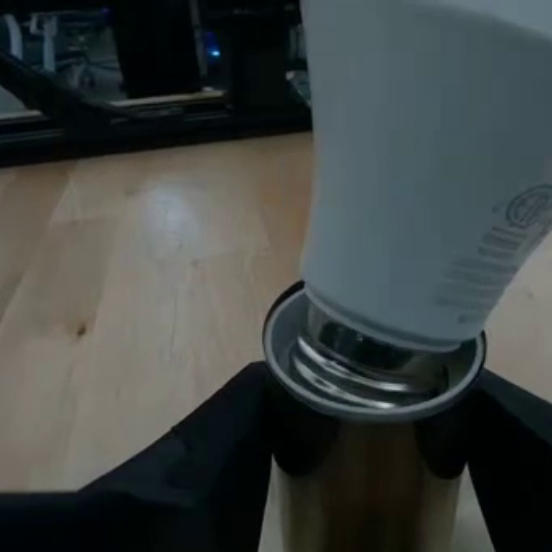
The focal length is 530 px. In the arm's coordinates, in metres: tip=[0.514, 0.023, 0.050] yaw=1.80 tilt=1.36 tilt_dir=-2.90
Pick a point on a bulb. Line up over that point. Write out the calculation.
Bulb: pixel (504, 146)
Spot straight below the gripper: (365, 550)
Gap right in the picture ≈ 0.014 m
Gap up in the picture ≈ -0.024 m, after correcting for the viewing angle (in raw pixels, the point is above the landing spot)
Picture right, in the arm's axes = (cos(yaw), sin(yaw)) = (cos(1.80), sin(1.80)) = (-0.227, 0.974)
Picture up, in the arm's axes = (-sin(yaw), cos(yaw)) = (-0.974, -0.227)
Move = gap right × picture right + gap up × picture up = 0.014 × (-0.227, 0.974) + (-0.024) × (-0.974, -0.227) = (0.020, 0.019) m
New position = tip + move = (0.514, 0.023) + (0.020, 0.019) = (0.534, 0.042) m
Distance to move = √(0.020² + 0.019²) = 0.028 m
Lined up to begin with (within 0.02 m)? 0.028 ≥ 0.02, so no
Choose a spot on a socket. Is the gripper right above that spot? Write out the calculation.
Socket: pixel (369, 470)
Spot straight below the gripper: (365, 550)
Gap right in the picture ≈ -0.001 m
Gap up in the picture ≈ -0.025 m, after correcting for the viewing angle (in raw pixels, the point is above the landing spot)
Picture right, in the arm's axes = (cos(yaw), sin(yaw)) = (cos(1.80), sin(1.80)) = (-0.227, 0.974)
Picture up, in the arm's axes = (-sin(yaw), cos(yaw)) = (-0.974, -0.227)
Move = gap right × picture right + gap up × picture up = -0.001 × (-0.227, 0.974) + (-0.025) × (-0.974, -0.227) = (0.025, 0.005) m
New position = tip + move = (0.514, 0.023) + (0.025, 0.005) = (0.539, 0.028) m
Distance to move = √(0.025² + 0.005²) = 0.025 m
Lined up (within 0.02 m)? 0.025 ≥ 0.02, so no
